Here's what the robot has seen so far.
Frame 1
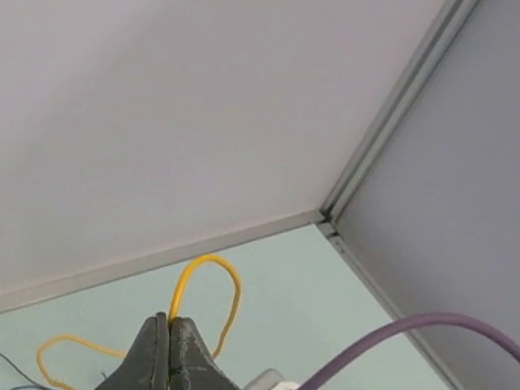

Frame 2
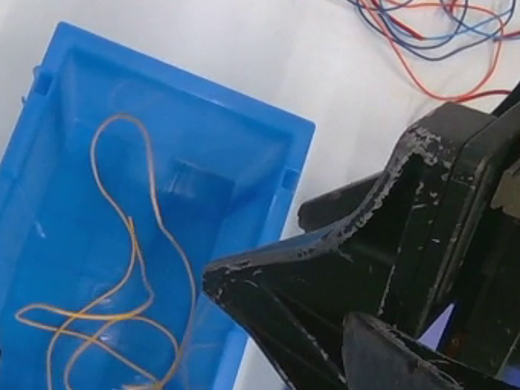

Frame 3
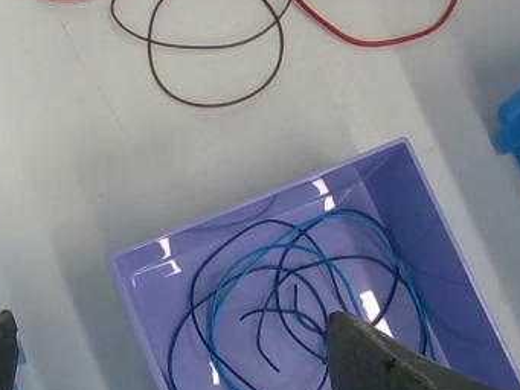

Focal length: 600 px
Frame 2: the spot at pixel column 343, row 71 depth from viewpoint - 489 mm
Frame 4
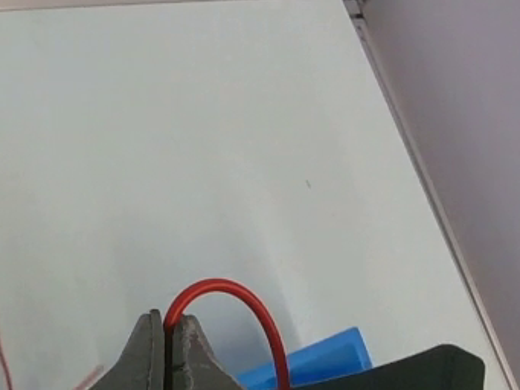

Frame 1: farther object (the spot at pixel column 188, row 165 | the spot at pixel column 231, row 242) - the spot at pixel column 231, row 242
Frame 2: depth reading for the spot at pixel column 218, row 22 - 466 mm
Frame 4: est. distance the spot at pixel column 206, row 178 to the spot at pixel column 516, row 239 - 417 mm
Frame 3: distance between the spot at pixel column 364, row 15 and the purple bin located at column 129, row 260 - 237 mm
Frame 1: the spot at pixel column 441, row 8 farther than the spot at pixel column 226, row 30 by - 203 mm
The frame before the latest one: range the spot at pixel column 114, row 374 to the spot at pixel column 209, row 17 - 240 mm
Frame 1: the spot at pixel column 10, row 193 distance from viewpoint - 593 mm
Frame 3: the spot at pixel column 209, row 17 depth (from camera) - 409 mm
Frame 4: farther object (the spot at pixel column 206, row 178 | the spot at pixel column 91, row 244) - the spot at pixel column 206, row 178
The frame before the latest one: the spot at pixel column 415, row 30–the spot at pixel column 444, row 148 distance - 83 mm
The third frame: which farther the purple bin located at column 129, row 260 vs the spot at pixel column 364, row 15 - the spot at pixel column 364, row 15
